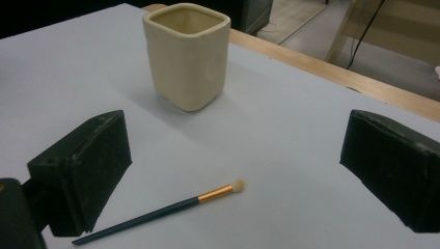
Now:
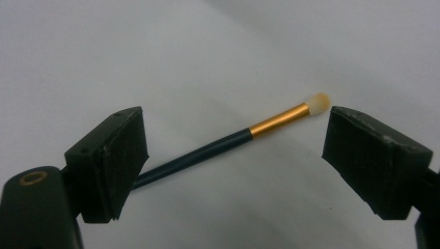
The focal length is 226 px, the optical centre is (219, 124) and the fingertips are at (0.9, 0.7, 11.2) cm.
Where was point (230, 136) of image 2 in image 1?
[182, 201]
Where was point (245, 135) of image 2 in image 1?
[193, 200]
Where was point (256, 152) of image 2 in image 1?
[201, 213]
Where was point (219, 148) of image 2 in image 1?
[176, 207]
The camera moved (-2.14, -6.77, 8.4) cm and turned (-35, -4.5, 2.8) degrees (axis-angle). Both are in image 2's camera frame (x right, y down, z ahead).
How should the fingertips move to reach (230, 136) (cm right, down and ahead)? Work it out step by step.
Match in image 1: (182, 201)
Lens distortion: small
Without the rotation = (182, 201) rotated by (35, 4.5, -2.8) degrees = (201, 60)
Shift in y = 60 - 136 = -76 px
Pixels from centre = 60 - 124 = -64 px
Depth = (focal length · move down - pixels from centre · move ahead) / shift = (226 · (-6.77) - (-64) · 8.4) / (-76) = (-1530.02 - (-537.6)) / (-76) = -992.42 / (-76) = 13.1 cm
Right of the camera = (x - centre x) · depth / focal length = (230 - 219) · 13.1 / 226 = 0.6 cm
Down from the camera = (y - centre y) · depth / focal length = (136 - 124) · 13.1 / 226 = 0.7 cm
From the fingertips = (right, down, depth) - fingertips = (0.6, 0.7, 13.1) - (0.9, 0.7, 11.2) = (-0.3, 0.0, 1.9) cm
Would closing now pinch that exact spot? no
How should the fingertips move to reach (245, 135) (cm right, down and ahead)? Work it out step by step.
Match in image 1: (193, 200)
Lens distortion: small
Without the rotation = (193, 200) rotated by (35, 4.5, -2.8) degrees = (212, 58)
Shift in y = 58 - 135 = -77 px
Pixels from centre = 58 - 124 = -66 px
Depth = (focal length · move down - pixels from centre · move ahead) / shift = (226 · (-6.77) - (-66) · 8.4) / (-77) = (-1530.02 - (-554.4)) / (-77) = -975.62 / (-77) = 12.7 cm
Right of the camera = (x - centre x) · depth / focal length = (245 - 219) · 12.7 / 226 = 1.5 cm
Down from the camera = (y - centre y) · depth / focal length = (135 - 124) · 12.7 / 226 = 0.6 cm
From the fingertips = (right, down, depth) - fingertips = (1.5, 0.6, 12.7) - (0.9, 0.7, 11.2) = (0.6, -0.1, 1.5) cm
Would closing now pinch that exact spot? maybe
